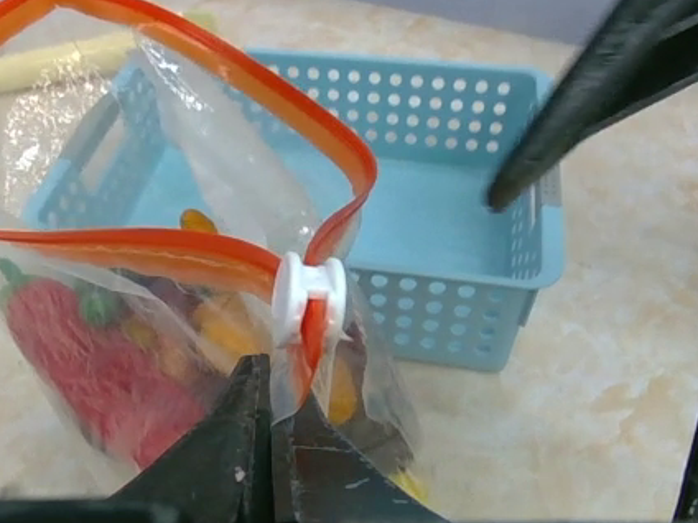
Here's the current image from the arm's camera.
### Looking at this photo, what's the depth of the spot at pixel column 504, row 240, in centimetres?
50

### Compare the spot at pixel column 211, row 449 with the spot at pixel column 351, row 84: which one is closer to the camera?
spot at pixel column 211, row 449

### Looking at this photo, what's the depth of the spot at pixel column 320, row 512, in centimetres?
7

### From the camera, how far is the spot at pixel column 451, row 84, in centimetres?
52

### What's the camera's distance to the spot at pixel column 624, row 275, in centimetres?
48

